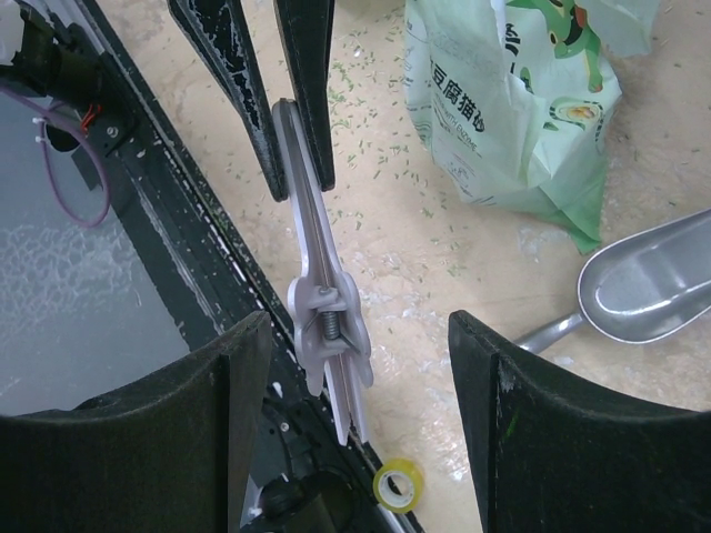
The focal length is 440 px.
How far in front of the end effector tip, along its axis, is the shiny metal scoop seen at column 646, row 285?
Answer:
5.5 inches
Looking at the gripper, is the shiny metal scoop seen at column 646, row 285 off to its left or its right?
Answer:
right
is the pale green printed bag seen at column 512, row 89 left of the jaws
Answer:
no
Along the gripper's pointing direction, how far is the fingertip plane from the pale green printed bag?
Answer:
4.3 inches
